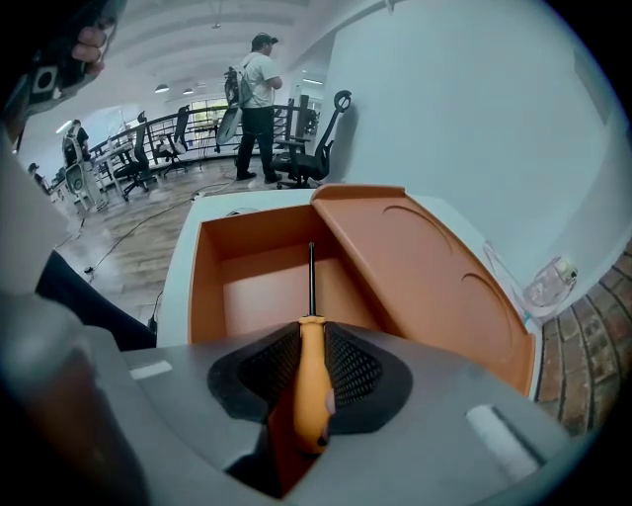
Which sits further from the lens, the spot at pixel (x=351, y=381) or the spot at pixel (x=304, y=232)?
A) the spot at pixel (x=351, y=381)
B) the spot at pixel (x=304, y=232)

B) the spot at pixel (x=304, y=232)

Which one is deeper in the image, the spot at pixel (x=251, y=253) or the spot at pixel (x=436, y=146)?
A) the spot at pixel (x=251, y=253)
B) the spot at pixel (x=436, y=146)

B) the spot at pixel (x=436, y=146)

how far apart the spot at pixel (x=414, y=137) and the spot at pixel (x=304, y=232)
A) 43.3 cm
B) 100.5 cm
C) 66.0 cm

B) 100.5 cm

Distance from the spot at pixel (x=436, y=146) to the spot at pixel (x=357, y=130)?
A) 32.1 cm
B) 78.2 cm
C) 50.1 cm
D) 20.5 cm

B) 78.2 cm

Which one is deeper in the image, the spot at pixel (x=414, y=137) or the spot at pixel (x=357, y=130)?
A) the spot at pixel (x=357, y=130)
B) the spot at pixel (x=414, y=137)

A) the spot at pixel (x=357, y=130)

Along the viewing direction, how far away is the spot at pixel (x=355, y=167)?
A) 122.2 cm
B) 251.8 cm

A) 122.2 cm

